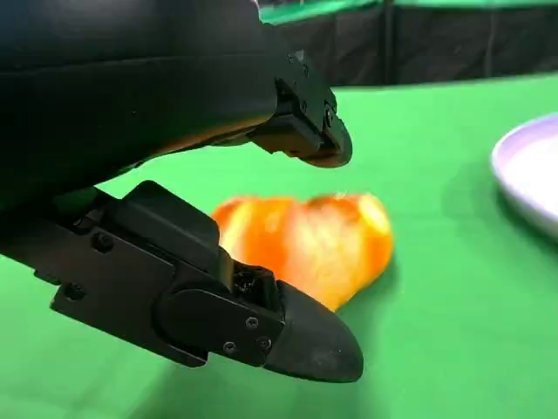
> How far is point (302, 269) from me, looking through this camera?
approximately 5.4 in
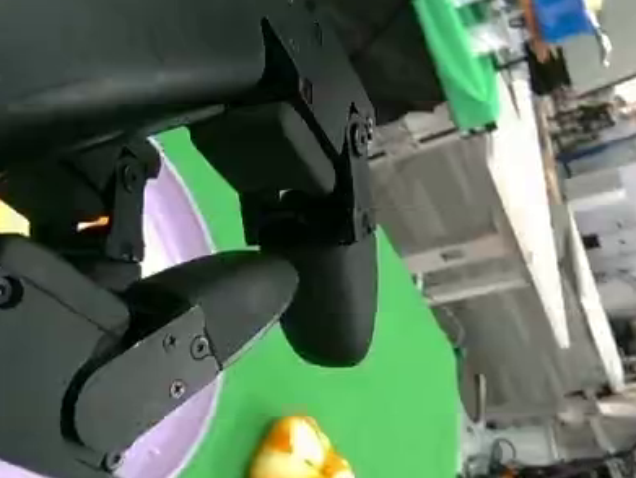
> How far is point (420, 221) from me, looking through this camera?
approximately 54.4 in
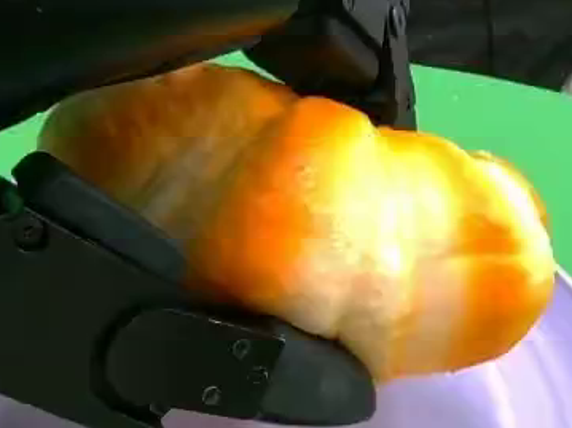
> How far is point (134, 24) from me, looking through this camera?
approximately 2.7 in
